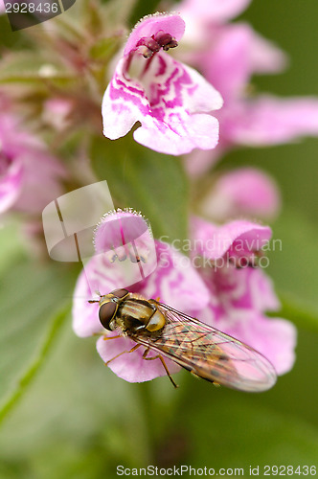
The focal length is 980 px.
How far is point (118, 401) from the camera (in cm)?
7.5
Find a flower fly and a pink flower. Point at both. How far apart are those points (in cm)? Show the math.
Flower fly: at (185, 343), depth: about 5.1 cm
Pink flower: at (155, 286), depth: about 5.4 cm
Difference across the image: about 0.3 cm
Depth difference = 5.4 - 5.1 = 0.3 cm
Straight-line distance = sqrt(difference across the image^2 + depth difference^2) = sqrt(0.3^2 + 0.3^2) = 0.4 cm
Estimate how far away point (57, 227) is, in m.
0.059
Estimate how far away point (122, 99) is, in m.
0.051
